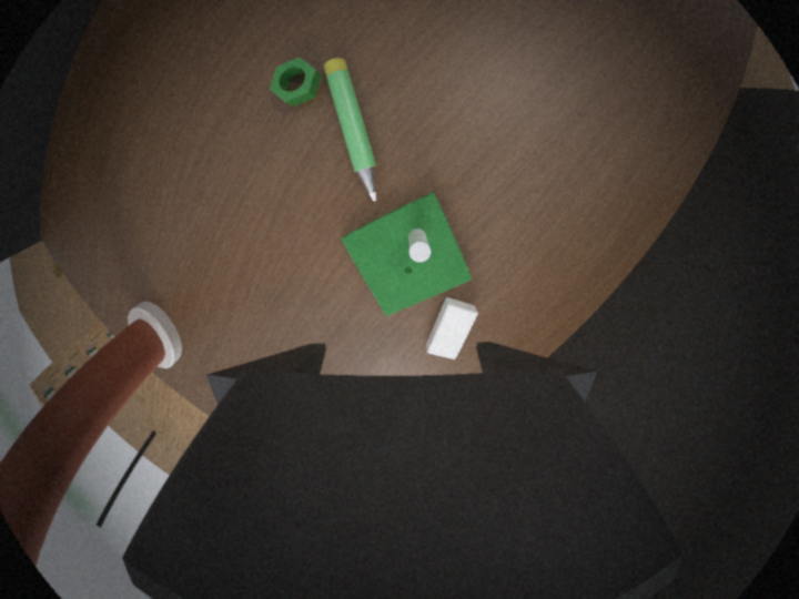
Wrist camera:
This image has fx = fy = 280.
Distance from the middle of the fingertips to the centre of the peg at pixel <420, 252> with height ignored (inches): 1.2
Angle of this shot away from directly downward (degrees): 26
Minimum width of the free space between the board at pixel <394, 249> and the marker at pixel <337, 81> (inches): 0.5
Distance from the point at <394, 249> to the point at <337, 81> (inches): 5.2
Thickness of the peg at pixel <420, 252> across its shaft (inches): 0.5
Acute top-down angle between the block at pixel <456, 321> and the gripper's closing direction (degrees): 72
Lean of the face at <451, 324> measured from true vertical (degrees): 90
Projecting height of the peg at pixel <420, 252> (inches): 1.6
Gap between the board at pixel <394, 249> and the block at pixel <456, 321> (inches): 0.4
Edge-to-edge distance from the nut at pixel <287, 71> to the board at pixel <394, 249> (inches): 4.3
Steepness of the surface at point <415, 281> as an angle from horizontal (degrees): 0
